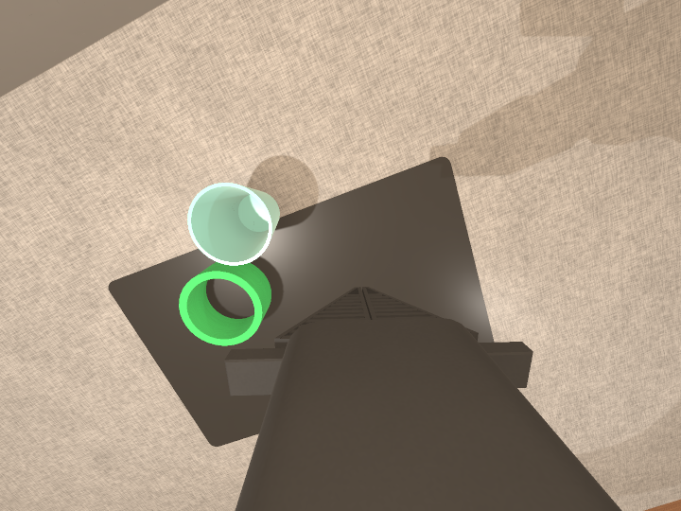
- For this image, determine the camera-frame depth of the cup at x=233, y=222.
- About 31 cm.
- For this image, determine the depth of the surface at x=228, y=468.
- About 44 cm.
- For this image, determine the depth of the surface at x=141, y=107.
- About 30 cm.
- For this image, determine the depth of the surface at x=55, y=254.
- About 34 cm.
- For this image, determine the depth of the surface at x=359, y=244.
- About 34 cm.
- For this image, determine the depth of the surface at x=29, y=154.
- About 31 cm.
